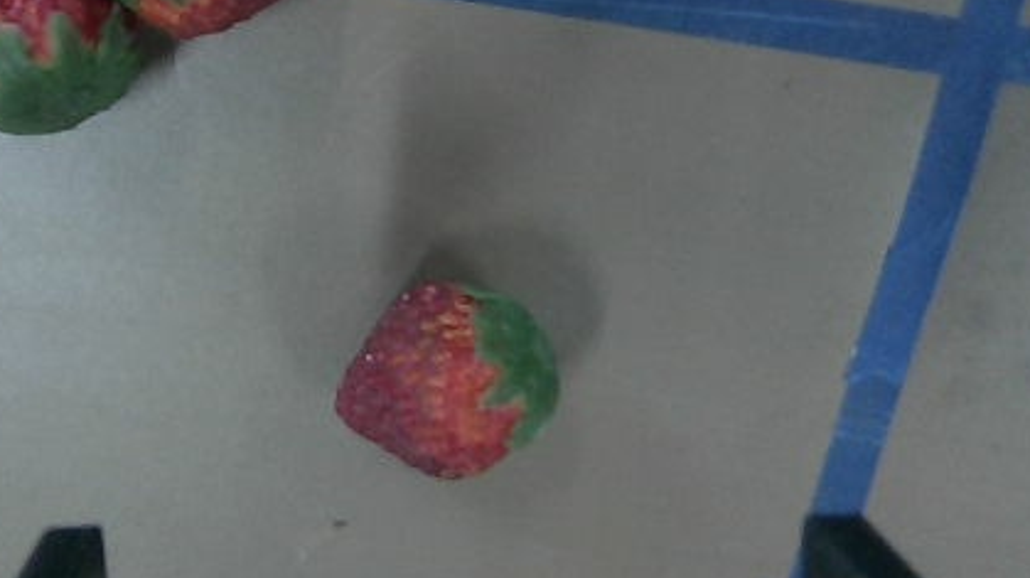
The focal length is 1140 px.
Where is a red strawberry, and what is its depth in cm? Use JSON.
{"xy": [451, 380], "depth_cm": 18.1}
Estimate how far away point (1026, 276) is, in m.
0.201
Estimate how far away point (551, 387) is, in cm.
18.8
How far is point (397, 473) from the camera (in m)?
0.216
